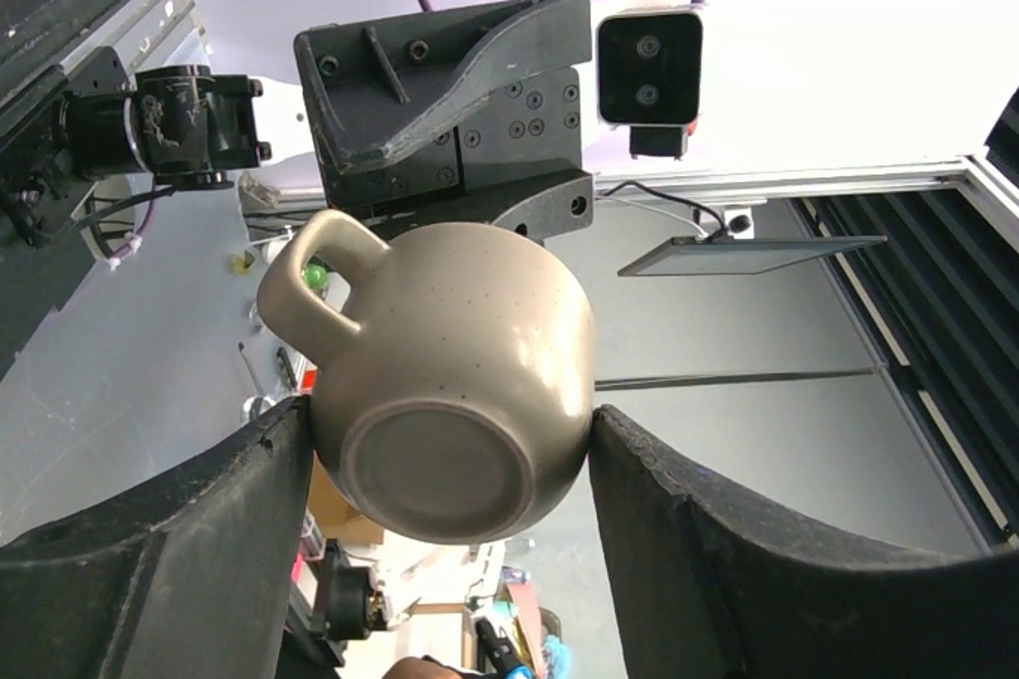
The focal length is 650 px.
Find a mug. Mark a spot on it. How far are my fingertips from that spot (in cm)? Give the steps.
Where the fingertips would meet: pixel (449, 408), depth ≈ 14.9 cm
Mug: pixel (458, 378), depth ≈ 12.0 cm
Forward = object depth - fingertip depth = 12.0 - 14.9 = -2.9 cm
Right of the fingertips ≈ 0.2 cm
Down from the fingertips ≈ -0.9 cm
Straight-line distance = √(forward² + right² + down²) = √((-2.9)² + 0.2² + (-0.9)²) = 3.0 cm
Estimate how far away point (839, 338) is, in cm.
325.0
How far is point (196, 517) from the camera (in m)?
0.080
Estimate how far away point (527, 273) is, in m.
0.140
